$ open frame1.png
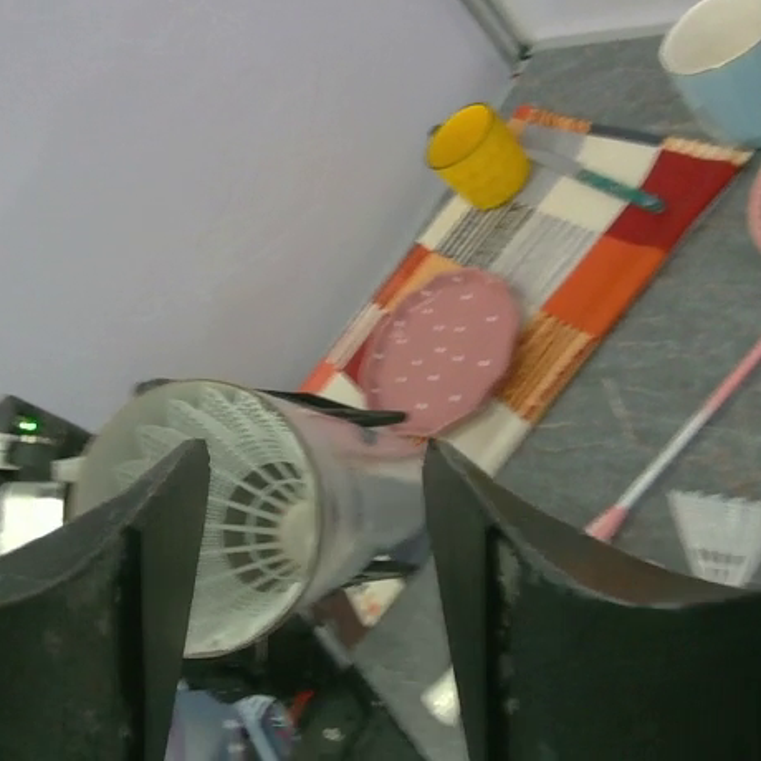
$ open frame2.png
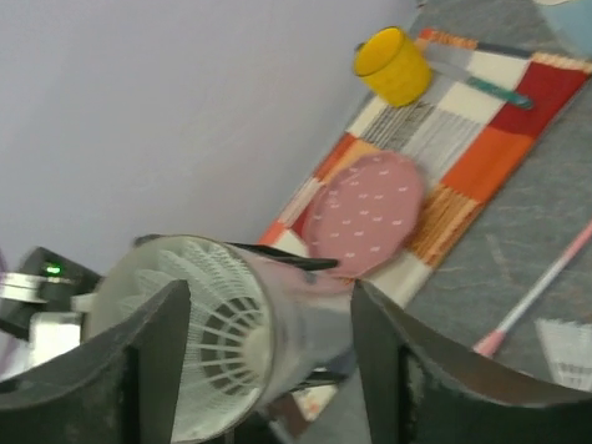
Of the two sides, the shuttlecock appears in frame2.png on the right.
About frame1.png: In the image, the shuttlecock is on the right.
